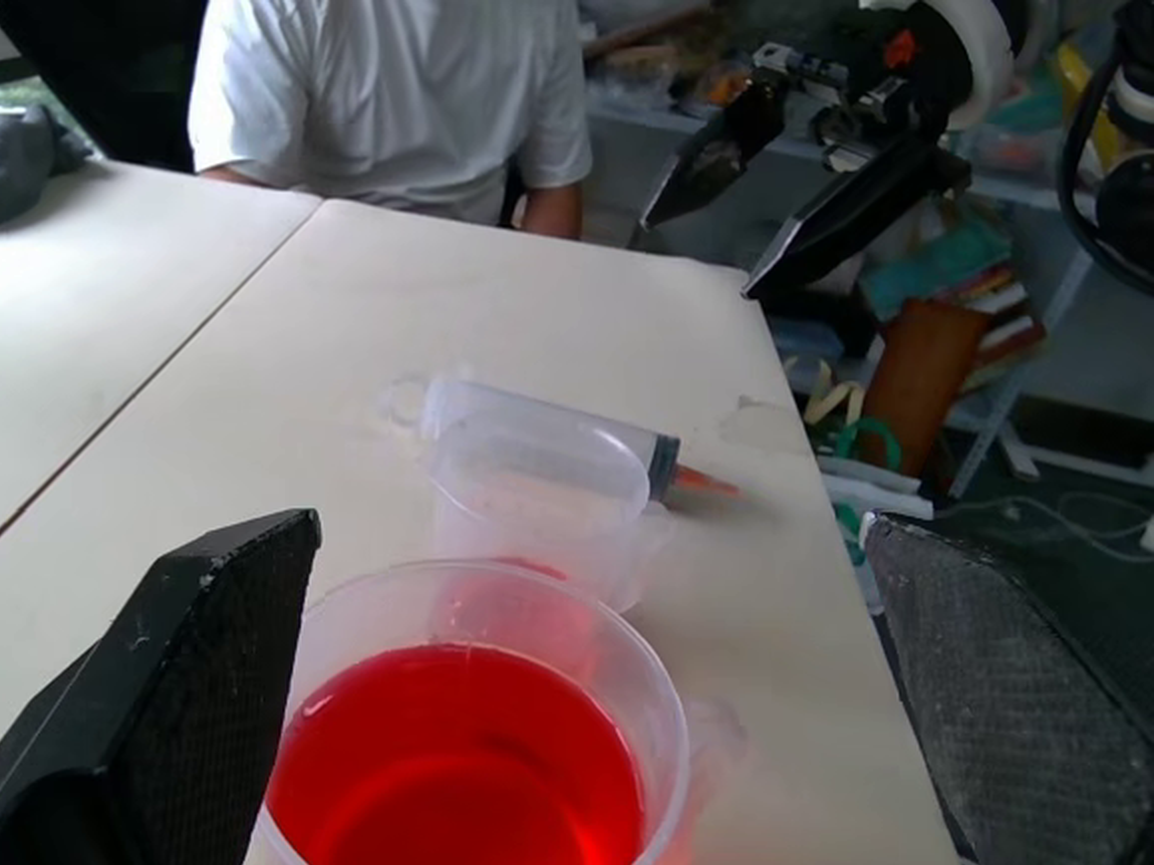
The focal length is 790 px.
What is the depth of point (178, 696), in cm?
6.4
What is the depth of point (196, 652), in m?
0.067
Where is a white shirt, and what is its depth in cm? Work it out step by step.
Pixel: (399, 102)
Edges: (188, 119), (586, 119)
Apparent span = 586 - 188 = 398 px
True span ≈ 50.8 cm
Depth = focal length · true span / apparent span = 790 · 50.8 / 398 = 100.8 cm
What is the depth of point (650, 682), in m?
0.190
